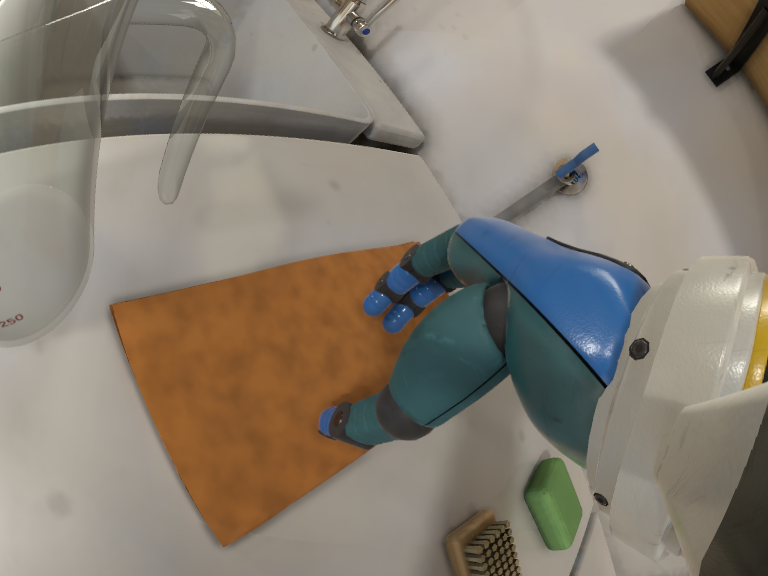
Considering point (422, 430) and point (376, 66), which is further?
point (376, 66)

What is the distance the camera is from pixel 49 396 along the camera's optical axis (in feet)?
0.292

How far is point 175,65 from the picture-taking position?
0.545 meters

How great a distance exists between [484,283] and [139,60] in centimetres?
86.5

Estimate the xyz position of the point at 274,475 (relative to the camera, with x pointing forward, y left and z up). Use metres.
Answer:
(0.140, 0.055, -0.094)

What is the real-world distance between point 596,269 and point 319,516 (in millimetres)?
179

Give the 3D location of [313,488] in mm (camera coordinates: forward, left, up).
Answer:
(154, 39, -110)

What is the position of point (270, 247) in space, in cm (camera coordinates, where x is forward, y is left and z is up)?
(21.4, 7.7, 2.8)

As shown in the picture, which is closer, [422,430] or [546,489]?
[422,430]

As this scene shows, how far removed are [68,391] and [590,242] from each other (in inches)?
19.94

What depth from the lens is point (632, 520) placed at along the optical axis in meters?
0.033

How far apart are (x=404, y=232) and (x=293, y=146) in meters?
0.137

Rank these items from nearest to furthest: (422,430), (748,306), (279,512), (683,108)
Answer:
(748,306) < (422,430) < (279,512) < (683,108)

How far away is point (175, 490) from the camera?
0.112 metres

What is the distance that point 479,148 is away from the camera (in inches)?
17.12

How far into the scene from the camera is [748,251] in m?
0.218

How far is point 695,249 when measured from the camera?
0.890ft

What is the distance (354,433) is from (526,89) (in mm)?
462

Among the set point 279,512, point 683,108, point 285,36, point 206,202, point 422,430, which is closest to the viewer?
point 422,430

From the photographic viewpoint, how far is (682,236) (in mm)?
280

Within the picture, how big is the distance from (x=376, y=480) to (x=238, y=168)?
242 millimetres

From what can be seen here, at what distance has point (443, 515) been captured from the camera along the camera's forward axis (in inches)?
7.86

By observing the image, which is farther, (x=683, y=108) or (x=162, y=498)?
(x=683, y=108)
